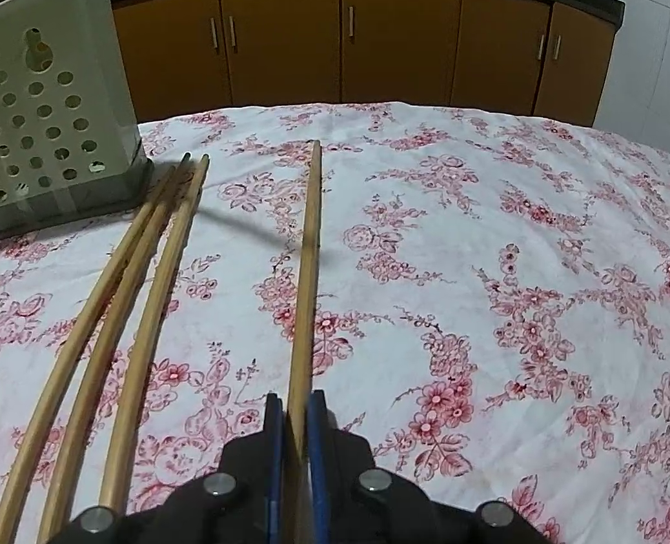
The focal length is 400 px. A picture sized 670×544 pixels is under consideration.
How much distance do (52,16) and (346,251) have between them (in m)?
0.19

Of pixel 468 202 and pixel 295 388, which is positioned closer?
pixel 295 388

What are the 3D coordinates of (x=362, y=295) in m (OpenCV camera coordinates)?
(0.012, 0.010, 0.172)

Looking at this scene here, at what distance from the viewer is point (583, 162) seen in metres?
0.30

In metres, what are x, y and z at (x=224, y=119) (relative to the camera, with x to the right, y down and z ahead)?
(-0.088, -0.129, 0.303)

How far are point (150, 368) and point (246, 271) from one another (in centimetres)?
6.3

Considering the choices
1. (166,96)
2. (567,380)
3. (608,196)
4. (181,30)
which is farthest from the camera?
(166,96)

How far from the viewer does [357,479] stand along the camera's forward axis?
0.08 meters

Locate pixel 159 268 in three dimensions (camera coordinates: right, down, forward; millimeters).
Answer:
(-83, -3, 175)

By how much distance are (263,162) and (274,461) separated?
0.683ft

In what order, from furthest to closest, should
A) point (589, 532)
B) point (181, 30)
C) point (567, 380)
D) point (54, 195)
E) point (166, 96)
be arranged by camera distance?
point (166, 96), point (181, 30), point (54, 195), point (567, 380), point (589, 532)

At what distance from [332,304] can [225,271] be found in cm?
5.3

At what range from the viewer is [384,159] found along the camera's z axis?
0.861 feet

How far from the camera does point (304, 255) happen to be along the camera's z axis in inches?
7.39

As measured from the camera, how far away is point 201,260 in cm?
18.4

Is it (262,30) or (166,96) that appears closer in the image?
(262,30)

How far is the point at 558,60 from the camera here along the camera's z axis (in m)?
1.26

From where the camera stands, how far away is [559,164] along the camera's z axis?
28.8cm

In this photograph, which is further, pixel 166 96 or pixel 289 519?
pixel 166 96

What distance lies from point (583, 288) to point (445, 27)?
1353 millimetres

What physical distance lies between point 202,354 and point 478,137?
10.89 inches

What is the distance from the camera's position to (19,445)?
107mm

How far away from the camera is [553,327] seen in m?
0.16
